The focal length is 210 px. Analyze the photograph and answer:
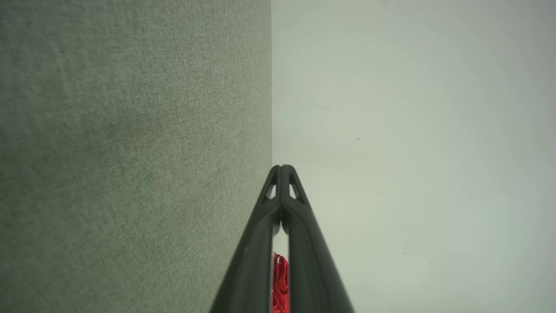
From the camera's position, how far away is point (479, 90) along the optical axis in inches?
13.54

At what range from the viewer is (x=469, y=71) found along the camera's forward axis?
0.338m

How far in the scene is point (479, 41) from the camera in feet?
1.085

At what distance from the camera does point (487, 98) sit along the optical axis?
0.346m

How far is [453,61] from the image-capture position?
33.8cm

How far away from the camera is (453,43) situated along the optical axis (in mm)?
333

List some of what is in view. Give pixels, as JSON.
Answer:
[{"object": "garment", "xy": [280, 282]}]
